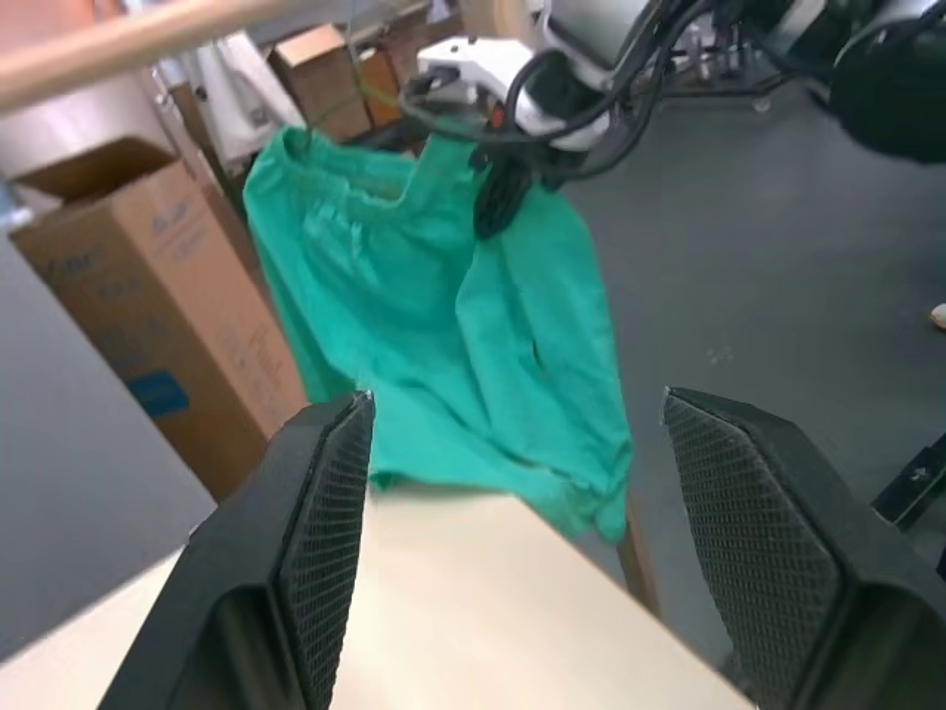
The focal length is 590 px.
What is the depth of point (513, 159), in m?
0.365
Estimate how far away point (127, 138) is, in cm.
96.0
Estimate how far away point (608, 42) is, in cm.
30.1
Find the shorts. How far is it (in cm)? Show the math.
Pixel: (442, 339)
Edge pixels: (300, 372), (607, 295)
Apparent size = sqrt((607 - 300)^2 + (372 - 295)^2) = 317 px
Actual size ≈ 23.3 cm
Distance from the camera = focal length * actual size / apparent size = 590 * 23.3 / 317 = 43.4 cm
